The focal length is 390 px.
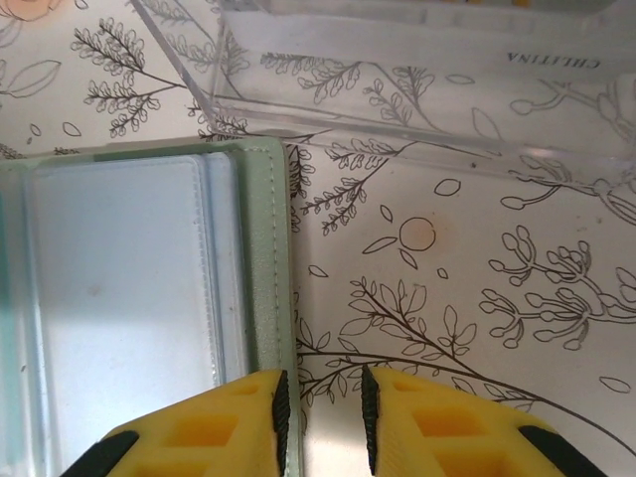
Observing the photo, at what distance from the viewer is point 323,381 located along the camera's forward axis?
10.6cm

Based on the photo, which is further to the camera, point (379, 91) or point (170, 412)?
point (379, 91)

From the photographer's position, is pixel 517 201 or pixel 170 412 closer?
pixel 170 412

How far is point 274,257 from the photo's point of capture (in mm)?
105

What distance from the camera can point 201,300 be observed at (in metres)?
0.107

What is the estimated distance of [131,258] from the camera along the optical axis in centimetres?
11.0

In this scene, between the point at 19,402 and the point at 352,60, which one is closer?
the point at 352,60

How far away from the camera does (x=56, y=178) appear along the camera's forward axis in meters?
0.115

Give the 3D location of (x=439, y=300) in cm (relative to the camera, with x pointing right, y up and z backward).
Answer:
(3.0, -1.6, -9.9)

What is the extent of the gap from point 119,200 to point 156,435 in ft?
0.236

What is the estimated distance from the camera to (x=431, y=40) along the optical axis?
0.093m

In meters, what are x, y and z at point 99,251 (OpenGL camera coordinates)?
(-0.064, -0.004, -0.112)

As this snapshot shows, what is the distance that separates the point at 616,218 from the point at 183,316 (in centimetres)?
11.2

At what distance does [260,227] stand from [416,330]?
0.049m

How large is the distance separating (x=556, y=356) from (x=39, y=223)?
148 millimetres

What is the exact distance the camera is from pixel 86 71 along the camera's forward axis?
115 millimetres

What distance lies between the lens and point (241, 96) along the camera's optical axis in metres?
0.105
